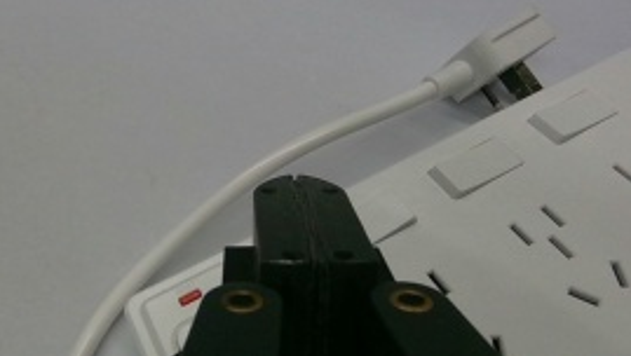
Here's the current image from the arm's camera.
the plug @ (x=500, y=64) z distance from camera (inches) ... 8.0
the surface at (x=437, y=90) z distance from camera (inches) ... 8.2
the surface at (x=571, y=169) z distance from camera (inches) ... 7.0
the surface at (x=155, y=66) z distance from camera (inches) ... 9.8
the surface at (x=45, y=162) z distance from camera (inches) ... 8.3
